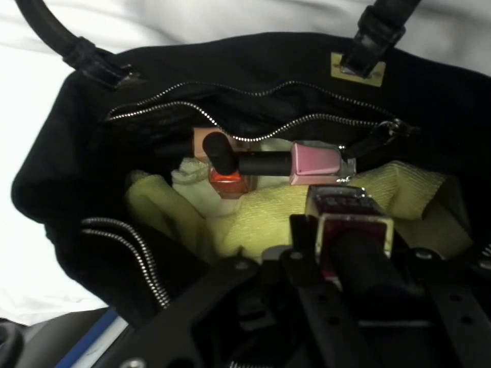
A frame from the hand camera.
Please work out how wide the black cap at (217, 147) is. (in millimetres) No need to be exact.
16 millimeters.
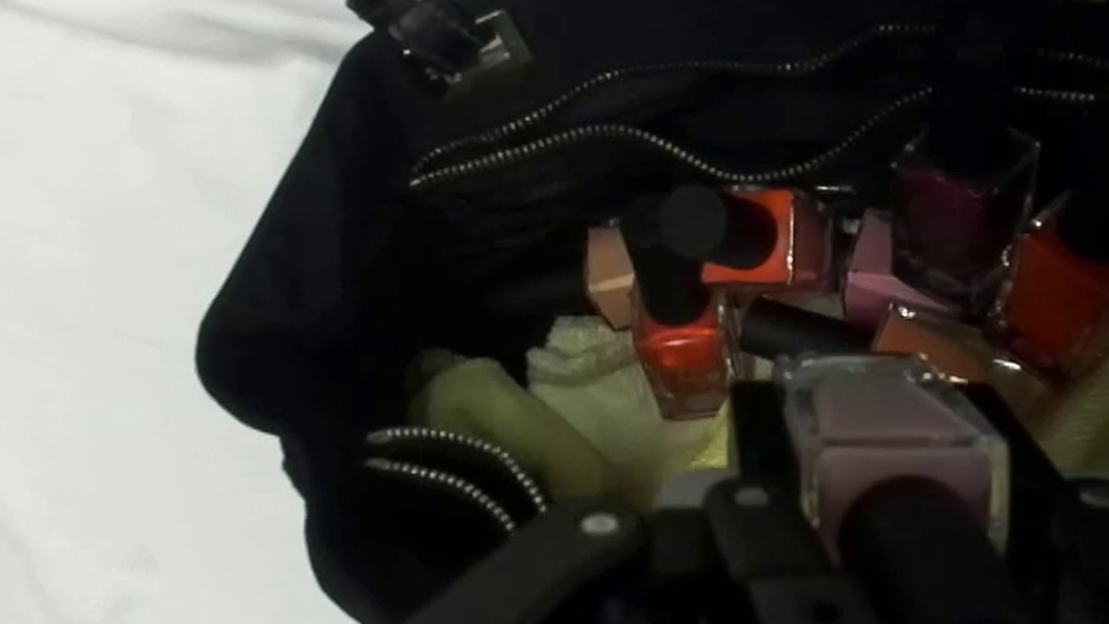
Please work out how wide the mauve nail polish bottle at (965, 168) is. (in millimetres) No need to be exact.
31 millimeters.
